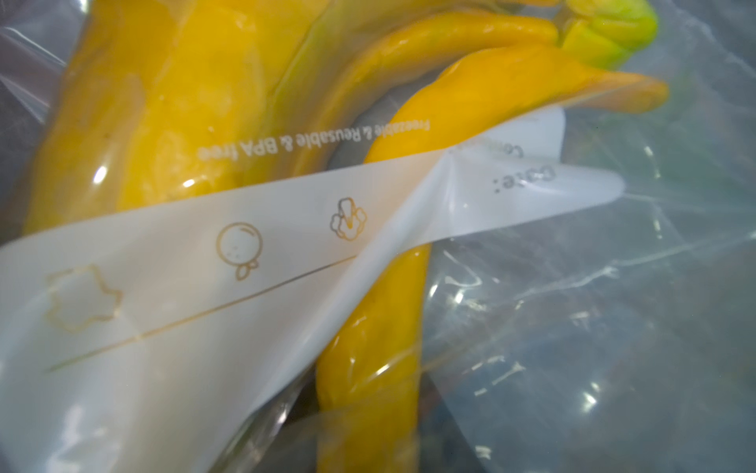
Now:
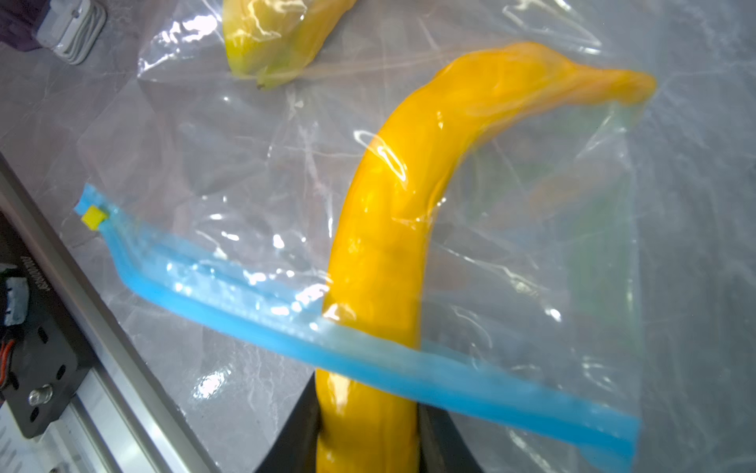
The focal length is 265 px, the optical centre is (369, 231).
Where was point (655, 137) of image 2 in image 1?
[550, 443]
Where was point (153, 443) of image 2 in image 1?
out of view
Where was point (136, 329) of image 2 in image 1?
out of view
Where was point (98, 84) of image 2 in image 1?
out of view
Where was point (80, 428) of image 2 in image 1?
out of view
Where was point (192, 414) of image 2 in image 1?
out of view
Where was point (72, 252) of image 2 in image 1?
out of view
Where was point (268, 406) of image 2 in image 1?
out of view
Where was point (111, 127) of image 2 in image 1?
out of view
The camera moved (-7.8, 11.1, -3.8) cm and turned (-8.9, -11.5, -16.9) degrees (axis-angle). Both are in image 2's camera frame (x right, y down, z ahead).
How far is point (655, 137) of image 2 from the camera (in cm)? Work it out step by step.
In image 1: (550, 443)
Lens distortion: small, but non-square pixels can throw off triangulation
Depth ≈ 12.5 cm
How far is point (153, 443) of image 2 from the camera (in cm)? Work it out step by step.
In image 1: out of view, so can't triangulate
Depth ≈ 17.2 cm
